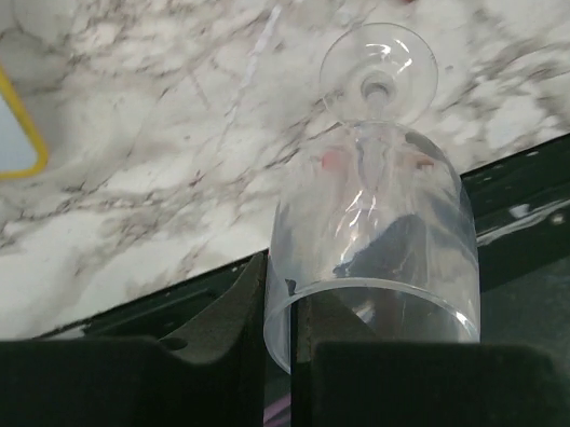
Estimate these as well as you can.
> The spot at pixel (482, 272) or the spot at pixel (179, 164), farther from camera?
spot at pixel (482, 272)
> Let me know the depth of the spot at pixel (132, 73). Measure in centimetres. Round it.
30
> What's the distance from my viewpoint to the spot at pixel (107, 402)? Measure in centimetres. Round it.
3
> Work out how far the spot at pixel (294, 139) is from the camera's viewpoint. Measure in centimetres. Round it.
33
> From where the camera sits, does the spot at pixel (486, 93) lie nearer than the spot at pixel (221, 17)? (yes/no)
no
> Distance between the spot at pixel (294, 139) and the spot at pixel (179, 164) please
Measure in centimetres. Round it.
9
